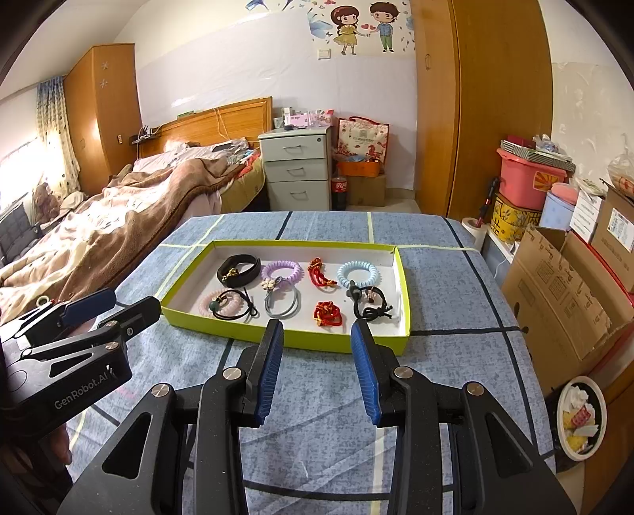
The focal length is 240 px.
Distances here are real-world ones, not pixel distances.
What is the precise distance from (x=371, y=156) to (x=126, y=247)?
4.872 feet

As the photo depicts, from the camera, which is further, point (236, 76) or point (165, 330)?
point (236, 76)

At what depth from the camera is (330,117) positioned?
139.5 centimetres

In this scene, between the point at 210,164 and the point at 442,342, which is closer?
the point at 442,342

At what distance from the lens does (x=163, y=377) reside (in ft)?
0.663

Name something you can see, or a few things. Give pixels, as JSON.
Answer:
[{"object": "purple coil tie", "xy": [282, 271]}, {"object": "shallow lime-green tray", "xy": [289, 337]}, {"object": "bowl", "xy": [581, 418]}, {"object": "black band", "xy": [239, 270]}, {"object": "light blue coil tie", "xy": [358, 273]}]

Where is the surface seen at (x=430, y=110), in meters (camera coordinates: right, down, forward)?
(0.635, -0.860, 1.035)

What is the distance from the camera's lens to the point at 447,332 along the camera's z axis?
22.7 cm

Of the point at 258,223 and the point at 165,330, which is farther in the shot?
the point at 258,223

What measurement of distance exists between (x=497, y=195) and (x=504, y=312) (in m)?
0.880

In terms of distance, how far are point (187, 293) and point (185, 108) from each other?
83.15 inches

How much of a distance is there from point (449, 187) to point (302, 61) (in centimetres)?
134.6

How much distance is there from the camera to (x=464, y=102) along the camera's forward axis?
26.72 inches

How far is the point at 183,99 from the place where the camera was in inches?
59.55

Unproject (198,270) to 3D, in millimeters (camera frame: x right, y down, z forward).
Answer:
(-168, 7, 322)

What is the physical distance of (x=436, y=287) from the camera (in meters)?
0.284

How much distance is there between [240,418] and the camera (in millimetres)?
63

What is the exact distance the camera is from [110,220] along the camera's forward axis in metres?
0.806
